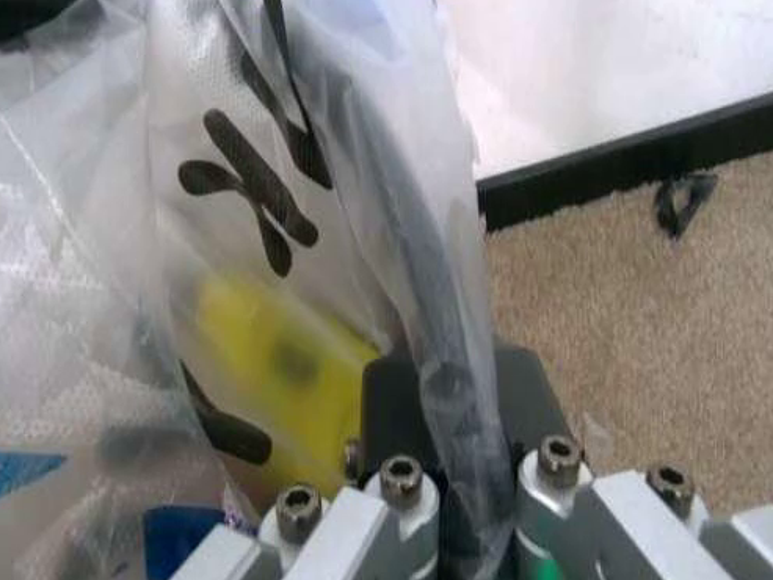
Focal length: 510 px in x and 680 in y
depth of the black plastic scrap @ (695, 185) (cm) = 51
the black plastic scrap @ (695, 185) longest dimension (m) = 0.06
